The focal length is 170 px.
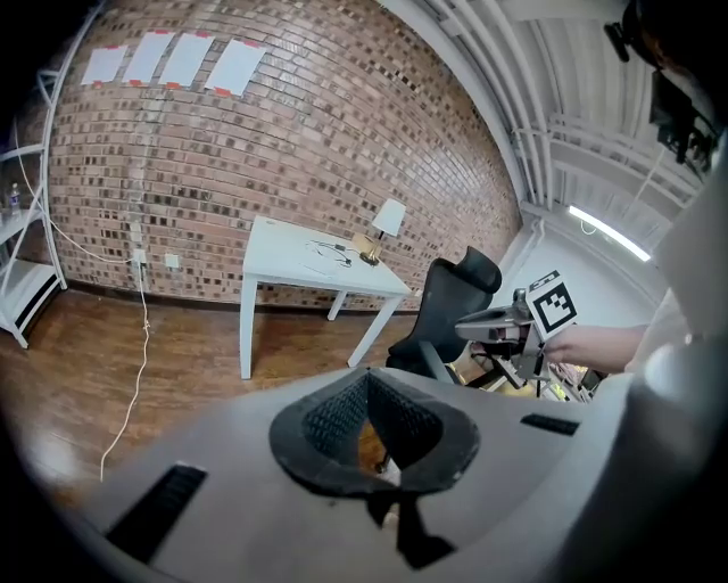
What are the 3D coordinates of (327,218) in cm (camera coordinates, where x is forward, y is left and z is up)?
(108.9, 25.4, 45.1)

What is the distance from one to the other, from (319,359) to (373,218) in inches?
44.30

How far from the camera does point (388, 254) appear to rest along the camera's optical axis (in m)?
1.535

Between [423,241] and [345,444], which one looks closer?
[345,444]

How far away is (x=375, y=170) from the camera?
1.030 meters

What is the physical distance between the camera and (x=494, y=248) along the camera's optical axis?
2.590m

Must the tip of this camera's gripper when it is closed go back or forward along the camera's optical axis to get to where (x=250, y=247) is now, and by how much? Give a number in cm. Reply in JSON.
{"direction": "forward", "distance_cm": 44.2}

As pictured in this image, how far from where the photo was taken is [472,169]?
136.3cm

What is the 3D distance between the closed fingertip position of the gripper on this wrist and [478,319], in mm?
265

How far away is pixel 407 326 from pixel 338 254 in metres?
1.558

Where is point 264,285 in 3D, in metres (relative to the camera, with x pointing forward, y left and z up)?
(1.141, 0.729, 0.002)

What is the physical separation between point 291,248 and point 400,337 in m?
1.542

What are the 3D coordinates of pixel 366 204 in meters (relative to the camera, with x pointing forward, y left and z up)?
(1.158, -0.013, 0.579)

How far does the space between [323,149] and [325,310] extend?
1.264 m

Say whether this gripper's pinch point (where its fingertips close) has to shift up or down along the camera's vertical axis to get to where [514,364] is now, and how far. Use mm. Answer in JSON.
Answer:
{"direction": "down", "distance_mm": 72}

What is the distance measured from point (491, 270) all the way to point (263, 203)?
132.4 cm

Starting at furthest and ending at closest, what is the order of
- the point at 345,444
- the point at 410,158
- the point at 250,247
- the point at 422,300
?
the point at 410,158 > the point at 422,300 > the point at 250,247 > the point at 345,444

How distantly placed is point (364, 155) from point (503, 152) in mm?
1824

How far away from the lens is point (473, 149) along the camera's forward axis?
4.026 ft

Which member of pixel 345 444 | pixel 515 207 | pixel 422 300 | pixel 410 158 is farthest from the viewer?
pixel 515 207

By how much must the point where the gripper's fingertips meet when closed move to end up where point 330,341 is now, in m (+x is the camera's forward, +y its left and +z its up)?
(1.256, 0.294, -0.407)

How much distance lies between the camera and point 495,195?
1765 millimetres

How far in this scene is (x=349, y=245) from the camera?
115.8cm

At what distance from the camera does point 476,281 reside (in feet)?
2.635

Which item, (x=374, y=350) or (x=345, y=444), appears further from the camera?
(x=374, y=350)

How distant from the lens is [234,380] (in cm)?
75.3

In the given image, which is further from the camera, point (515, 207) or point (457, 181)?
point (515, 207)
